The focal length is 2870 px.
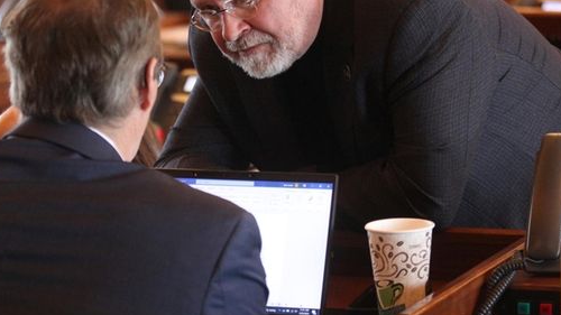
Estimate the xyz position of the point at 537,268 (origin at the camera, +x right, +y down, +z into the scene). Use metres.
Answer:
(0.35, 0.15, 3.94)

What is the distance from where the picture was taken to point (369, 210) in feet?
14.8

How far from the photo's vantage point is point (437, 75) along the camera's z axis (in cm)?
448

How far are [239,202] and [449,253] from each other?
0.47m

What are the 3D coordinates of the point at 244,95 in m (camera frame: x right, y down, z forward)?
(-0.06, -0.11, 4.96)

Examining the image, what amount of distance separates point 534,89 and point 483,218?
10.6 inches

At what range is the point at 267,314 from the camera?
380 cm

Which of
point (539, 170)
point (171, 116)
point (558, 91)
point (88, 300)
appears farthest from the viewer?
point (171, 116)

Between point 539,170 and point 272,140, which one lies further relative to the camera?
point 272,140

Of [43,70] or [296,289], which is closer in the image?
[43,70]

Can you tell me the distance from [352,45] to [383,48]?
129mm

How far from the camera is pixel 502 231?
14.4 ft

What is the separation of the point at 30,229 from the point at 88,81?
0.21 m

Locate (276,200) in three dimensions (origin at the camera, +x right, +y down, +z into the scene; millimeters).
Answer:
(-6, 60, 4064)

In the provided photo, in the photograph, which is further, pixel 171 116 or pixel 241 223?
pixel 171 116

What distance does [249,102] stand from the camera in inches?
195

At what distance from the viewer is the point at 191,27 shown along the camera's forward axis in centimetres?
505

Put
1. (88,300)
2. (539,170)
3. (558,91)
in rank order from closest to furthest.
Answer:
1. (88,300)
2. (539,170)
3. (558,91)

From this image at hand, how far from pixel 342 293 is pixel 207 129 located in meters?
0.75

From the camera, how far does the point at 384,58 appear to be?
4568mm

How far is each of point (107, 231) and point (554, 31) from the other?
3887mm

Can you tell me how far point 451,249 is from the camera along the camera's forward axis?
444 cm

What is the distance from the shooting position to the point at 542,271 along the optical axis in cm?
393
